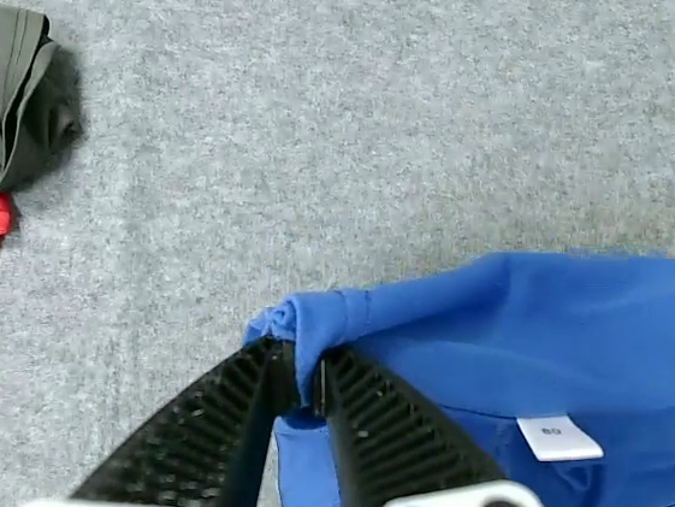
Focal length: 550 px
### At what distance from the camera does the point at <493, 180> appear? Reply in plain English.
From the viewpoint of this photo, the point at <493, 180> is 38.7 cm away.

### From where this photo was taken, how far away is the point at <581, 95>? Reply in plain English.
By my estimate, the point at <581, 95> is 40.8 cm from the camera.

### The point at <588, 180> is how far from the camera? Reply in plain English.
The photo places the point at <588, 180> at a depth of 38.8 cm.

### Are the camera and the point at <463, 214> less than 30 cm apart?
no

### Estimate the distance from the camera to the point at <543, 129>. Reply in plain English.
The point at <543, 129> appears at a camera distance of 39.9 cm.

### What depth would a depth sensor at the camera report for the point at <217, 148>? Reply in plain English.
The point at <217, 148> appears at a camera distance of 39.6 cm.

